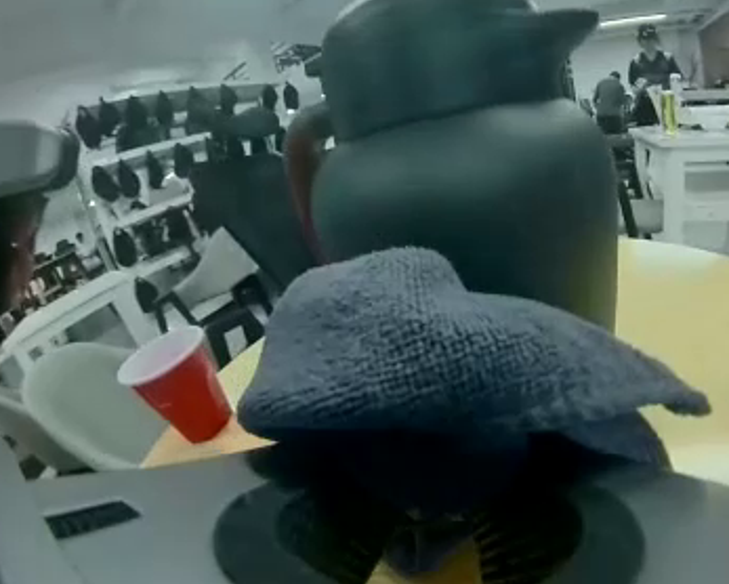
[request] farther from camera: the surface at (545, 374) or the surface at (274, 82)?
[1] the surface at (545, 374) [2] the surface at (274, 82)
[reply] [2]
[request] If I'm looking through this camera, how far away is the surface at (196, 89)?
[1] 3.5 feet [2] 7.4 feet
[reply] [2]
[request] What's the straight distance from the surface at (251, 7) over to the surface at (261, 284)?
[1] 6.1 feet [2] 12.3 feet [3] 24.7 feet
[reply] [2]
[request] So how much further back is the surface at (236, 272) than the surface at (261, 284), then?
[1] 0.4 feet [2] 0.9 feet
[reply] [2]
